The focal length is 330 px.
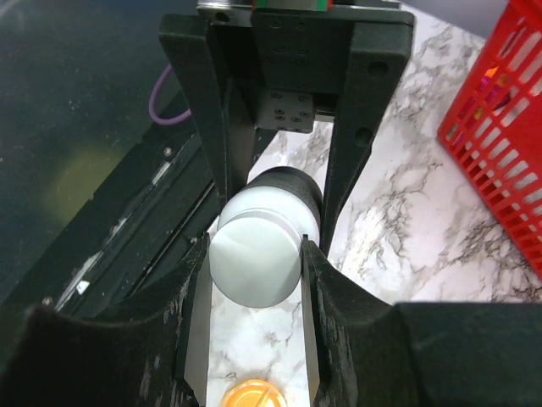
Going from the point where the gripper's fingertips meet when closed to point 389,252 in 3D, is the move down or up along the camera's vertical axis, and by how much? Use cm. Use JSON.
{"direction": "down", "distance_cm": 4.0}

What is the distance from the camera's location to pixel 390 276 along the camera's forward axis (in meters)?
0.412

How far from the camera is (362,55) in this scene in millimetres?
116

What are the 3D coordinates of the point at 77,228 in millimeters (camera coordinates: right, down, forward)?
(-256, 30, 432)

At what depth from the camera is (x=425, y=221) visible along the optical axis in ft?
1.424

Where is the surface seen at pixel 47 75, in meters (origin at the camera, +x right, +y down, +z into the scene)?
(-0.351, -0.201, 0.512)

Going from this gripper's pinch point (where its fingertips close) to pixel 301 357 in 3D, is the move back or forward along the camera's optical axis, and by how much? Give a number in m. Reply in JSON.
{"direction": "forward", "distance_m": 0.234}

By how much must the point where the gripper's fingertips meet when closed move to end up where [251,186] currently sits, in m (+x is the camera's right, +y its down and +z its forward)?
(-0.004, -0.029, 0.008)

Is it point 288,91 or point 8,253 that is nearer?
point 288,91

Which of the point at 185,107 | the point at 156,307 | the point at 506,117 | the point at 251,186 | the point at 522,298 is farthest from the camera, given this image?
the point at 185,107

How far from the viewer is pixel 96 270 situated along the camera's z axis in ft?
1.367

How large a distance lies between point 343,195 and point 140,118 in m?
0.411

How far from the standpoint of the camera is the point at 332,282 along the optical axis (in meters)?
0.095

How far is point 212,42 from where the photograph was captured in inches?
5.12

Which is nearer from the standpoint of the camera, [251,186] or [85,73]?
[251,186]

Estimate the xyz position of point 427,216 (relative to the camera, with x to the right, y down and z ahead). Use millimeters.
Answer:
(203, 15, 436)

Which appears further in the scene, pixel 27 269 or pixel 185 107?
pixel 185 107

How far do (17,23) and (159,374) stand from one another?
2.328 ft

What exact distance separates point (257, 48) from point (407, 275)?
358mm

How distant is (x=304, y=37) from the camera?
0.129 m

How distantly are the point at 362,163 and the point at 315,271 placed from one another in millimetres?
74

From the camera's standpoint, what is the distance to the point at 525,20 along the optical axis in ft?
0.873

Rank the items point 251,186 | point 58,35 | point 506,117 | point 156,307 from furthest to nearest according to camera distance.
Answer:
point 58,35, point 506,117, point 251,186, point 156,307

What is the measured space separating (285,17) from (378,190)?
1.177 ft

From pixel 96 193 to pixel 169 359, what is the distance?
435 mm

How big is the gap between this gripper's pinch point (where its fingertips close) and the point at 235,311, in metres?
0.276

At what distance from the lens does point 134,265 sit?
1.377 ft
